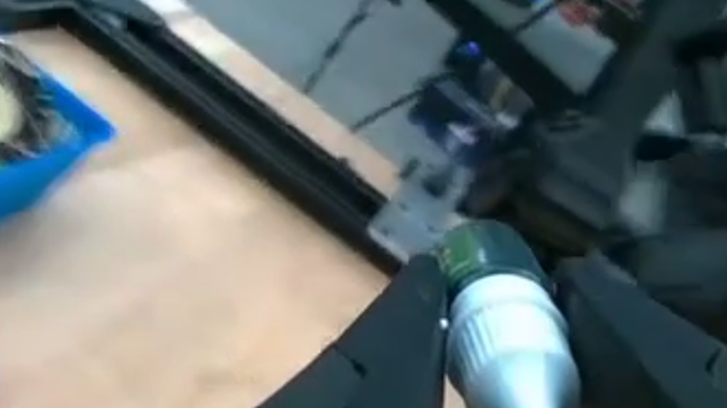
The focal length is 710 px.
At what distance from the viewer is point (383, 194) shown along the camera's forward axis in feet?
2.006

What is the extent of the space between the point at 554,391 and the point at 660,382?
18mm

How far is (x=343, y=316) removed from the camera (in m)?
0.470

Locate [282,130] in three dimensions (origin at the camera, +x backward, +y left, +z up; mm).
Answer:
(-576, 63, 60)

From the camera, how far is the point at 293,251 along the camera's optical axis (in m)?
0.494

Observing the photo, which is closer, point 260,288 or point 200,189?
point 260,288

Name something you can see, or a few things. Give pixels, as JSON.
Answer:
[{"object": "green band", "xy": [486, 253]}]

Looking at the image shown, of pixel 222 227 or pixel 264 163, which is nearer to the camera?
pixel 222 227

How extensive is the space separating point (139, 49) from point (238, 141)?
104mm

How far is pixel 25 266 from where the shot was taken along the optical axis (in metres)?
0.363

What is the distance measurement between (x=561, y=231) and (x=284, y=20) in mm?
2935

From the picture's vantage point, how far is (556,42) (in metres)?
0.910

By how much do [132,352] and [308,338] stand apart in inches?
4.34

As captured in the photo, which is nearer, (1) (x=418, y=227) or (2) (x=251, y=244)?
(2) (x=251, y=244)

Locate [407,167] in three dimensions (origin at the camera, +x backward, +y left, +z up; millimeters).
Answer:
(-673, -43, 35)

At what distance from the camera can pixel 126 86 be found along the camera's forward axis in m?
0.536

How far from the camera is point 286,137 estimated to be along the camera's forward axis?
57.6cm

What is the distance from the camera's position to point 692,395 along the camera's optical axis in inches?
2.50
